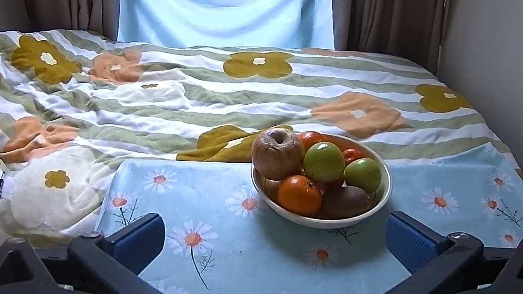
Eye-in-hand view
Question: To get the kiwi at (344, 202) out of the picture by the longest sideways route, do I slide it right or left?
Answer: left

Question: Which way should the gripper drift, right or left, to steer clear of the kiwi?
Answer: left

